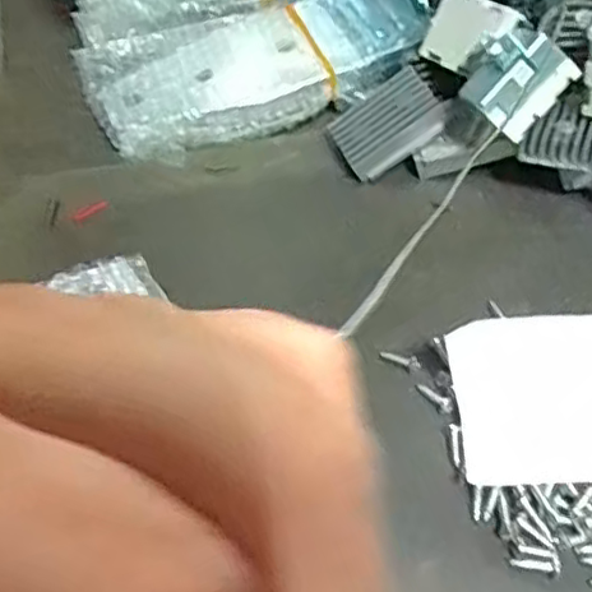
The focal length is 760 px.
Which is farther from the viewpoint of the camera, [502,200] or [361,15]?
[361,15]

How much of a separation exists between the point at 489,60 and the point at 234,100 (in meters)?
0.114

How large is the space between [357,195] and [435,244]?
4.2cm

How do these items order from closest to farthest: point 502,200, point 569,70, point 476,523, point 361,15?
point 476,523 < point 569,70 < point 502,200 < point 361,15

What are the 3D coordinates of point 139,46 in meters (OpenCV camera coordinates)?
(-0.075, -0.120, 0.366)

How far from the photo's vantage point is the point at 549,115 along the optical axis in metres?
0.292

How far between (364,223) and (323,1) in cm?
13.3

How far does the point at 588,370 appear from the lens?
22.3cm

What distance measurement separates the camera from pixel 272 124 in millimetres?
342

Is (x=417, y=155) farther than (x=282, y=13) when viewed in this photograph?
No

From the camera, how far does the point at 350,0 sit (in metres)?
0.373

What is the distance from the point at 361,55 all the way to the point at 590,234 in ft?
0.429

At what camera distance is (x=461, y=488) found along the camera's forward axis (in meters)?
0.237

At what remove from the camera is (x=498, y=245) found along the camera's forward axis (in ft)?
1.019

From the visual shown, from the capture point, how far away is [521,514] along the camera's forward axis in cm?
22.6

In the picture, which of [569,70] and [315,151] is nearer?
[569,70]

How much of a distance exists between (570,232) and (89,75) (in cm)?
23.0

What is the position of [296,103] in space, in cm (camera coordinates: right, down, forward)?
(0.0, -8.8, 34.5)

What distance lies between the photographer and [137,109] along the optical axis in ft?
1.122

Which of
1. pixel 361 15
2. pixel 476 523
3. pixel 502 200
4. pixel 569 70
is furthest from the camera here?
pixel 361 15

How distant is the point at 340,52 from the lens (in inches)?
13.78

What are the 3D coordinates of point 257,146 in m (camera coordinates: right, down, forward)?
(-0.017, -0.067, 0.338)

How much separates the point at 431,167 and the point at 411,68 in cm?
5.0
